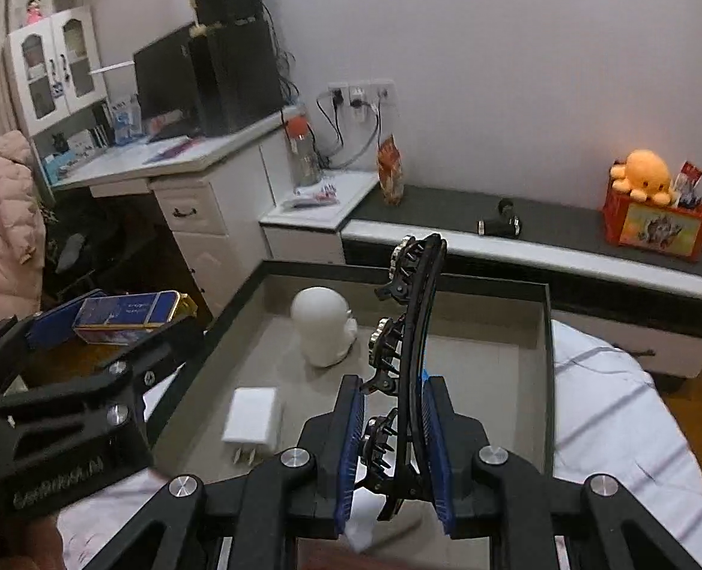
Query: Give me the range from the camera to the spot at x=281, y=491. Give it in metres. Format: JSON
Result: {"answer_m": 0.065}
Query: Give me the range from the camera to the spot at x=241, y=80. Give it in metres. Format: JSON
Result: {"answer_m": 1.045}
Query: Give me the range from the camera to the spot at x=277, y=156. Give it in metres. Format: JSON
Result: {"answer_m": 1.236}
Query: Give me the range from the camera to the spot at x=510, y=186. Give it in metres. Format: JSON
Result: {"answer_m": 1.137}
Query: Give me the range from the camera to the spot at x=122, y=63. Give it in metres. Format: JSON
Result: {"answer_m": 1.474}
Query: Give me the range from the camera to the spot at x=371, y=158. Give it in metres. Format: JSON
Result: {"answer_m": 1.305}
